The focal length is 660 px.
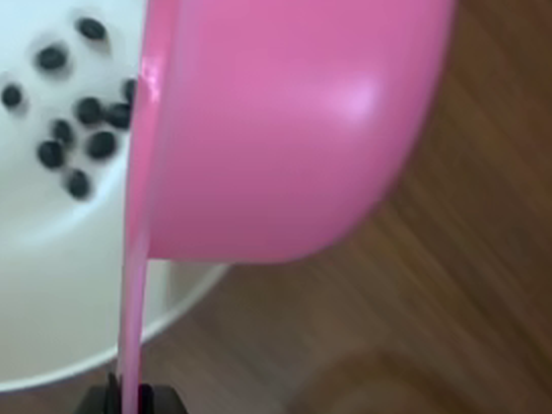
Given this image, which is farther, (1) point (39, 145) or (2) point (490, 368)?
(2) point (490, 368)

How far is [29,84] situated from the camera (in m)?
0.21

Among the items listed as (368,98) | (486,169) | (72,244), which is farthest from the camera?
(486,169)

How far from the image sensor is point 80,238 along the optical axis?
0.21m

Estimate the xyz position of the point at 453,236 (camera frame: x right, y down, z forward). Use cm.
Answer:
(8.2, 1.4, 34.1)

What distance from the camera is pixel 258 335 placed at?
0.986ft

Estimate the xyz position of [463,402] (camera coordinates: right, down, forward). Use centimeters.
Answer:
(8.8, 9.5, 35.2)

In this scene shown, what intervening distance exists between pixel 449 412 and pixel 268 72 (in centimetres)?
30.1

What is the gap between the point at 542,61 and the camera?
1.162 feet

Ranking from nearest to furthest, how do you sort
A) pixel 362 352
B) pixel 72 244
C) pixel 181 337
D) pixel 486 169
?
pixel 72 244, pixel 181 337, pixel 362 352, pixel 486 169

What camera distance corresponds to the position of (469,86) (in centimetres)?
33.7

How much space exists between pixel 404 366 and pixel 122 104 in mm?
194

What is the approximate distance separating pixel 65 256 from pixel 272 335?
0.12 metres

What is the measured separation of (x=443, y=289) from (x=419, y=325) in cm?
2.1

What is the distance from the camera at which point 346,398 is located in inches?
12.71

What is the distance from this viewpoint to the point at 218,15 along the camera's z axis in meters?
0.08

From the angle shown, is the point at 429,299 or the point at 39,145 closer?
the point at 39,145

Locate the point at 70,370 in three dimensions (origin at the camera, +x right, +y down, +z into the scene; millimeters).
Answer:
(-51, 41, 160)

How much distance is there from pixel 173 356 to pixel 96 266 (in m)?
0.09

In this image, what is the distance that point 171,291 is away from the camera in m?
0.19

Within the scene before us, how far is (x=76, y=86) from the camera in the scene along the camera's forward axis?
21.6cm

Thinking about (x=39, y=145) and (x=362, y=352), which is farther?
(x=362, y=352)
